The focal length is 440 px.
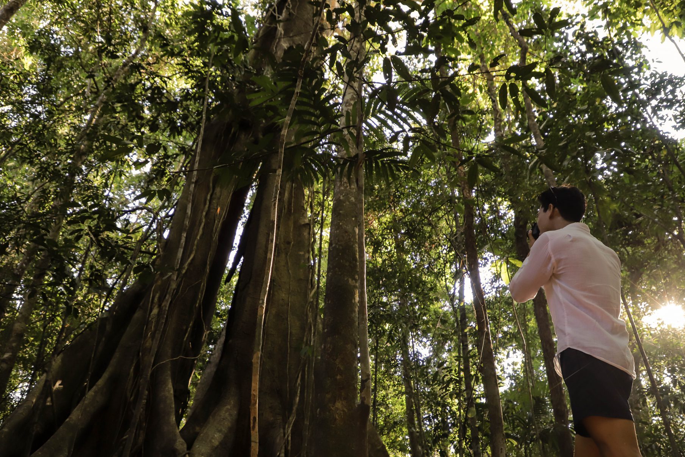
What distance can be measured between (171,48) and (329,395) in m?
3.81

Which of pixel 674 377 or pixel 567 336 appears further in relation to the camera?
pixel 674 377

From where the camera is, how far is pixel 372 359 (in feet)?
31.3

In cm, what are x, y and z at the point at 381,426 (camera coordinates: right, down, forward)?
(91, 454, 1000)

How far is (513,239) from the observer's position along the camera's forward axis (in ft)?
24.3

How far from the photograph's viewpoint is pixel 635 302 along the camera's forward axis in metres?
8.44

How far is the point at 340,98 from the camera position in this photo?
702 cm

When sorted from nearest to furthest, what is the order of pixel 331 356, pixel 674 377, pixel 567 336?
pixel 567 336, pixel 331 356, pixel 674 377

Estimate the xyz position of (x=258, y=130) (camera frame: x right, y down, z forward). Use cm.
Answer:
(-75, -88, 392)

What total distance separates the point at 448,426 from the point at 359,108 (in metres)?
5.12

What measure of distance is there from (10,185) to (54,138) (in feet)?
12.2

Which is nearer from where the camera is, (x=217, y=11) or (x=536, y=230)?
(x=536, y=230)

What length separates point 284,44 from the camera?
4284mm

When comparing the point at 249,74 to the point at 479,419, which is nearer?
the point at 249,74

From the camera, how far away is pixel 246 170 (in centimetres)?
221

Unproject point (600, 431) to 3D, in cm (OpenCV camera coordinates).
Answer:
(86, 67, 146)

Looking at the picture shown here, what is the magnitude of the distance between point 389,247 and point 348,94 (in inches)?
187

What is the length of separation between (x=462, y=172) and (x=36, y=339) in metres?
8.34

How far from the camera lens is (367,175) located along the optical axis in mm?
2685

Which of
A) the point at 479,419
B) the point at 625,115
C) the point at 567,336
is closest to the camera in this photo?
the point at 567,336

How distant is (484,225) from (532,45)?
2.91 meters

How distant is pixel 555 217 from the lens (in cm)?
200

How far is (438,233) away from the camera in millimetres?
6414
